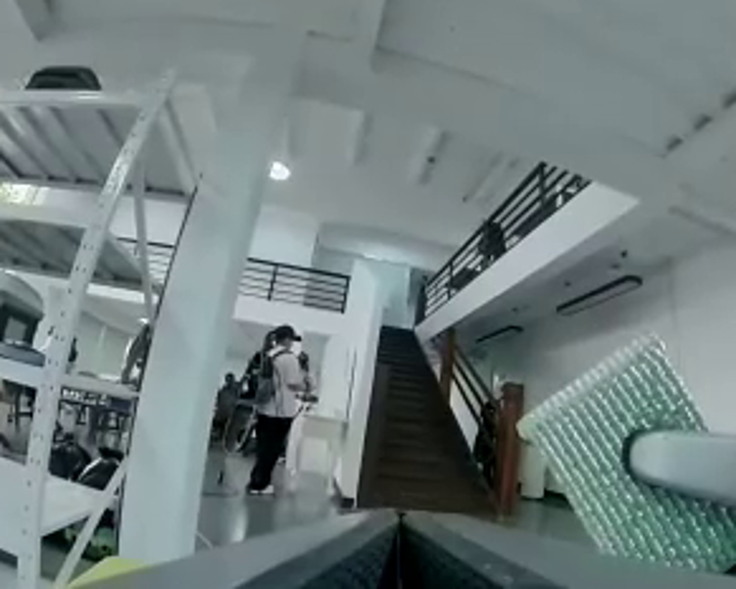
Depth of the spot at pixel (x=537, y=233) from the viewer (metres)?

3.6 m

depth from camera for the spot at pixel (x=666, y=137)
Report lengths in metres.

2.0 m

How far into the scene is the spot at pixel (x=213, y=69), counting from the camera (metres)?

1.8 m

Find the depth of the spot at pixel (x=297, y=147). Report lengths in metres.

6.0 m

Of the two, the spot at pixel (x=547, y=87) and the scrubber located at (x=605, y=423), which one is farther back?

the spot at pixel (x=547, y=87)

Am I right that the spot at pixel (x=198, y=221) is closer to the camera than the spot at pixel (x=464, y=216), or not?

yes

